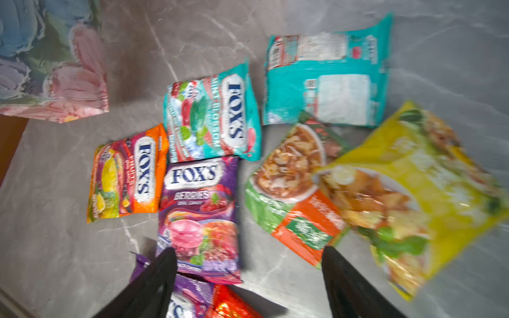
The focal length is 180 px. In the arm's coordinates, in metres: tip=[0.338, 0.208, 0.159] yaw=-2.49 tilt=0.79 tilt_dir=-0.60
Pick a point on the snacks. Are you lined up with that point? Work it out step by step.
Snacks: at (198, 215)
Going straight down, the gripper lands at: (280, 228)
Gap right in the image ≈ -0.101 m
Gap up in the image ≈ 0.016 m
Image right, in the arm's axes = (cos(yaw), sin(yaw)) = (cos(-2.49), sin(-2.49)) = (-0.795, -0.606)
Image up, in the arm's axes = (-sin(yaw), cos(yaw)) = (0.606, -0.795)
Move = gap right * image right + gap up * image up = -0.101 * (-0.795, -0.606) + 0.016 * (0.606, -0.795) = (0.090, 0.048) m
New position = tip + move = (0.338, 0.208) + (0.090, 0.048) = (0.428, 0.256) m
Distance to move = sqrt(0.090^2 + 0.048^2) = 0.102 m
Lined up (within 0.02 m)? 0.102 >= 0.02, so no
